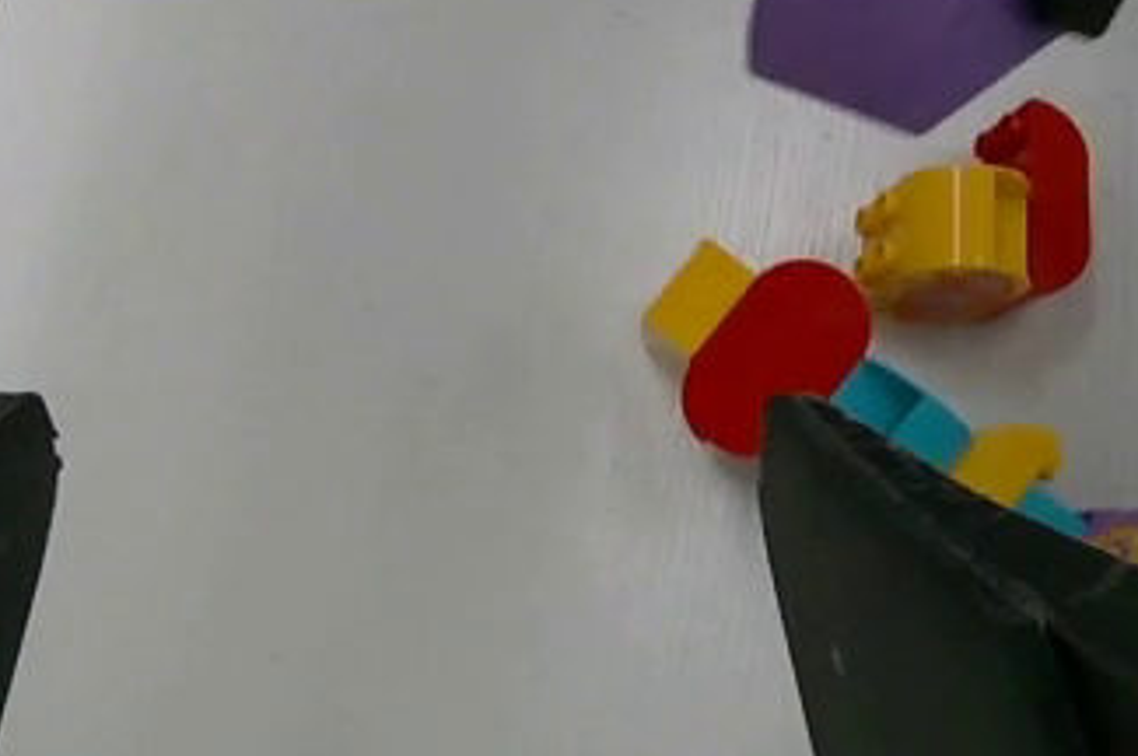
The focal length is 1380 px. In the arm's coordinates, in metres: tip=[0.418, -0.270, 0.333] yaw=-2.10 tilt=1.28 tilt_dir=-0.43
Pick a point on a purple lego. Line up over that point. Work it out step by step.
Purple lego: at (894, 1)
Spot straight below the gripper: (764, 670)
Error right in the image ~ 0.058 m
Error up in the image ~ 0.059 m
Image right, in the arm's axes = (cos(yaw), sin(yaw)) = (cos(-2.10), sin(-2.10)) = (-0.505, -0.863)
Image up, in the arm's axes = (-sin(yaw), cos(yaw)) = (0.863, -0.505)
Move = error right * image right + error up * image up = 0.058 * (-0.505, -0.863) + 0.059 * (0.863, -0.505) = (0.022, -0.080) m
Goal = tip + move = (0.418, -0.270) + (0.022, -0.080) = (0.440, -0.350) m
Distance to move = sqrt(0.022**2 + (-0.080)**2) = 0.083 m
Lined up already (within 0.02 m)? 0.083 >= 0.02, so no
